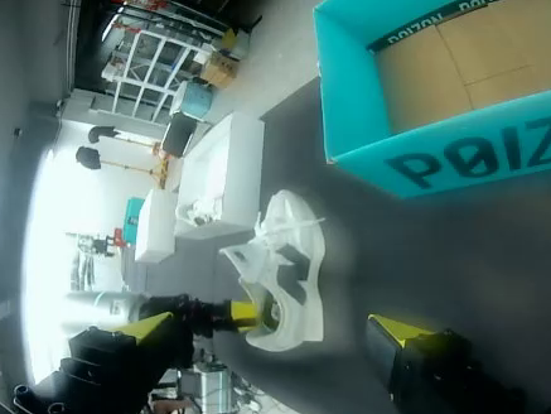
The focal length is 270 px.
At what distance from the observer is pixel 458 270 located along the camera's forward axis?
261 mm

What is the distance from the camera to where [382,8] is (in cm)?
30.7

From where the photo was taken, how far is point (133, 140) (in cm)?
429.8

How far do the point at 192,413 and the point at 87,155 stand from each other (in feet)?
13.834

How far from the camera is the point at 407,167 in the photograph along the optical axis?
0.796 feet

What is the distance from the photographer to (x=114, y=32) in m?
3.566

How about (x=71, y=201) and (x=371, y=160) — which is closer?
(x=371, y=160)

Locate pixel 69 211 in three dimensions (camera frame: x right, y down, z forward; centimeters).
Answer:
(-340.1, 2.2, 345.4)

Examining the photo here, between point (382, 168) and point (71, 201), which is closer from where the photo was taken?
point (382, 168)

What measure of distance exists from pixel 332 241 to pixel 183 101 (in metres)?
3.601

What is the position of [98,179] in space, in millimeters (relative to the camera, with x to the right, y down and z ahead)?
(-3035, -506, 3852)

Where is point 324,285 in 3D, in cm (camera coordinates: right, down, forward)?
(8.3, 13.3, 43.2)

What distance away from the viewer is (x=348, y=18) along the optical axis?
1.121 feet

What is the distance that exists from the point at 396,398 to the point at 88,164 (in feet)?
16.031

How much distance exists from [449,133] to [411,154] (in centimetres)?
4.8

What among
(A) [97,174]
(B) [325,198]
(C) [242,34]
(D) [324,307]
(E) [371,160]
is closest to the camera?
(E) [371,160]

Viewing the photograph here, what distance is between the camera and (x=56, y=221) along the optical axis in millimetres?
3275

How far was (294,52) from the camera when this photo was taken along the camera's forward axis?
2106 mm

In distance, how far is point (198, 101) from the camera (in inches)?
136.42

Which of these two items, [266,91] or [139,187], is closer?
[266,91]

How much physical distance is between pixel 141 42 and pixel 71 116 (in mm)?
2002

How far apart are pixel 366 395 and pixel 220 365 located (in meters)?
2.000

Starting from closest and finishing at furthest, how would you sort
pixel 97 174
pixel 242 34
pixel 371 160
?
1. pixel 371 160
2. pixel 242 34
3. pixel 97 174
